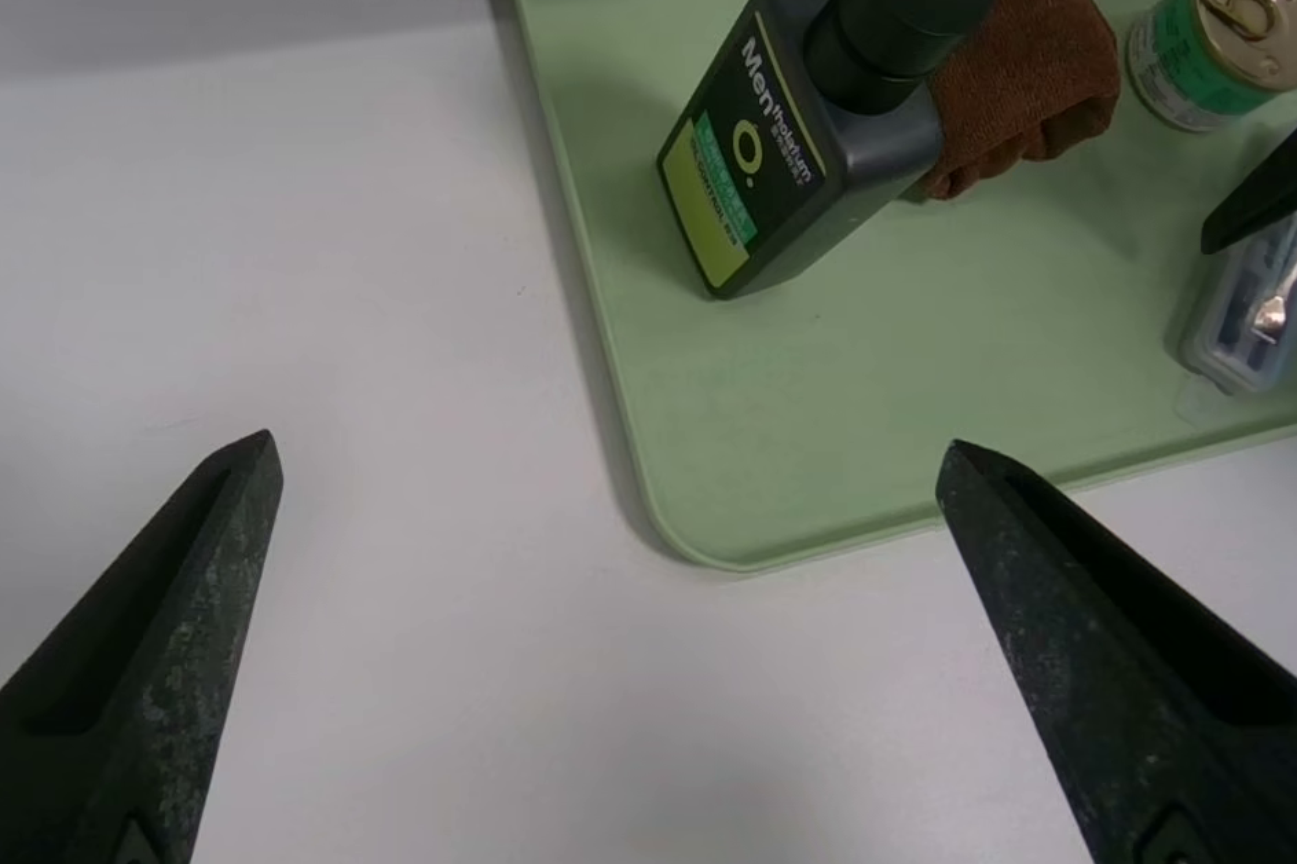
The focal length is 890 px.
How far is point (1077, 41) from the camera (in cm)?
29.9
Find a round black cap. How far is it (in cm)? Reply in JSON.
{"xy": [885, 36], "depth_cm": 20.6}
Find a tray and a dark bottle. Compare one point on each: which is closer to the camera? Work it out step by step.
Tray: pixel (975, 325), depth ≈ 34.8 cm
Dark bottle: pixel (805, 139), depth ≈ 24.0 cm
Compare the depths: 24.0 < 34.8
Closer: dark bottle
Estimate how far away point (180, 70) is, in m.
0.314
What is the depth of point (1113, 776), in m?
0.087
